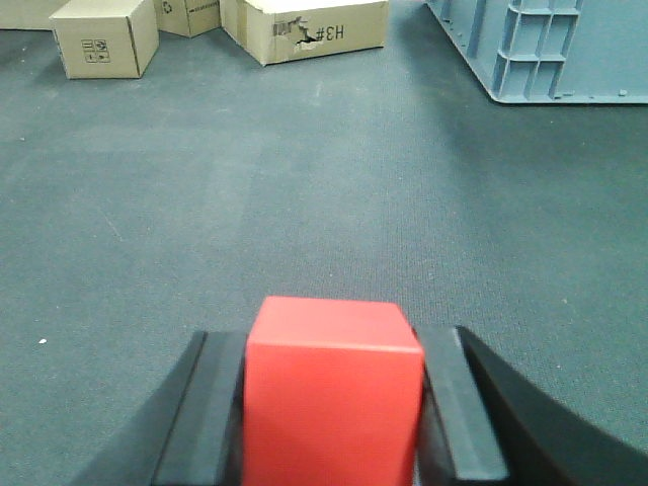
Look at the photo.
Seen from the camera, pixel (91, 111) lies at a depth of 703 millimetres.
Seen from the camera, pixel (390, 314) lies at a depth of 119 millimetres.
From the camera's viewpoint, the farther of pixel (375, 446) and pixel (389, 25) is pixel (389, 25).
